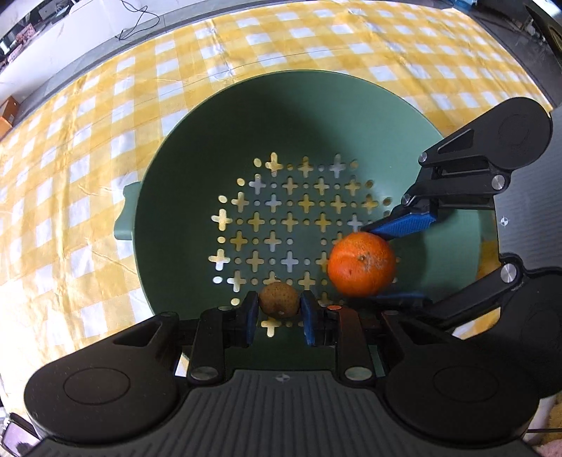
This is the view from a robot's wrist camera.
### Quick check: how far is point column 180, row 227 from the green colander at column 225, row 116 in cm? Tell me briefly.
7.9 cm or so.

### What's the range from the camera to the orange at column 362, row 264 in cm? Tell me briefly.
Looks like 14.7 cm.

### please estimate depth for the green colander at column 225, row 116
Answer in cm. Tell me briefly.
15.9 cm from the camera.

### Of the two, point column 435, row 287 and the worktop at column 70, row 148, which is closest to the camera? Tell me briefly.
It looks like point column 435, row 287 is nearer.

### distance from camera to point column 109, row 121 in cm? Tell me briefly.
Maybe 24.2 cm.

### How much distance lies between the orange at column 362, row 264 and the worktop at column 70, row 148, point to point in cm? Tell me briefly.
Estimated: 34.5 cm.

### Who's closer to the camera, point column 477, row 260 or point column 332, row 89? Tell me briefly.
Point column 477, row 260, it seems.

